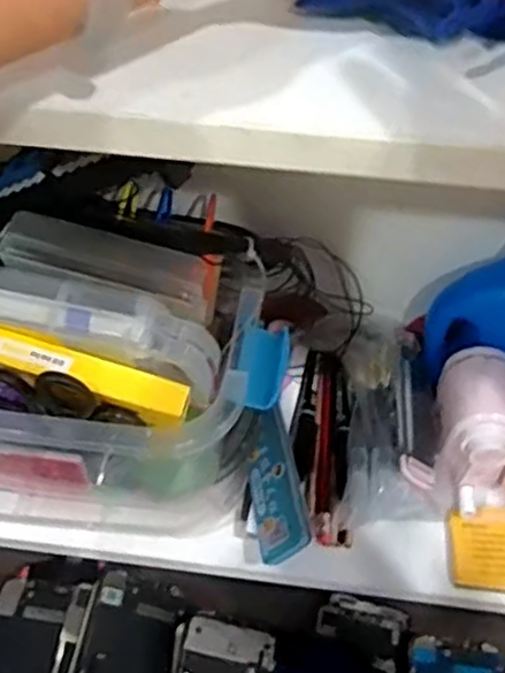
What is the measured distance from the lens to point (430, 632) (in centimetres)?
60.8

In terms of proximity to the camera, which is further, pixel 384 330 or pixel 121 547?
pixel 384 330

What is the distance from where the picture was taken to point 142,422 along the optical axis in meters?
0.427

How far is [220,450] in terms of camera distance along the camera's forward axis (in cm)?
53.4

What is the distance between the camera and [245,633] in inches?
22.24

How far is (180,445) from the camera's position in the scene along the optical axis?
1.436 feet

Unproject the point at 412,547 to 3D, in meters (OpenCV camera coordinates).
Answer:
(0.110, 0.145, 0.527)

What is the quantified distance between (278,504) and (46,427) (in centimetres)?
15.5

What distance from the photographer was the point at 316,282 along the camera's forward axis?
545 millimetres

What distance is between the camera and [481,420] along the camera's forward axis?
48.8 cm

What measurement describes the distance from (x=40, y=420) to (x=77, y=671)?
208 millimetres

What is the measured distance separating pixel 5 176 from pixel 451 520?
36.2cm

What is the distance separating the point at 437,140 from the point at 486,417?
0.288m

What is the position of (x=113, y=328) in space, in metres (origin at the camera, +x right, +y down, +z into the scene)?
(-0.073, -0.004, 0.399)

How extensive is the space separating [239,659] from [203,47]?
1.424ft

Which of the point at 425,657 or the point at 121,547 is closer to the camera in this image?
the point at 121,547

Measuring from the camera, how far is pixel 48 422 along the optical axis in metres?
0.441

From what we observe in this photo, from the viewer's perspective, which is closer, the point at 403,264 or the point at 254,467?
the point at 254,467

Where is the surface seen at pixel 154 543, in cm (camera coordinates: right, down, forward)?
(-6.7, 14.2, 52.5)

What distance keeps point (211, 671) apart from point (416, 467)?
0.205 metres

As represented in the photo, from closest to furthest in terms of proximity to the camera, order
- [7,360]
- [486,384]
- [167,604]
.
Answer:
1. [7,360]
2. [486,384]
3. [167,604]

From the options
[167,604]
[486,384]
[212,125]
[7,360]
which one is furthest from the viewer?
[167,604]

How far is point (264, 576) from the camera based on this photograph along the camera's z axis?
510 millimetres
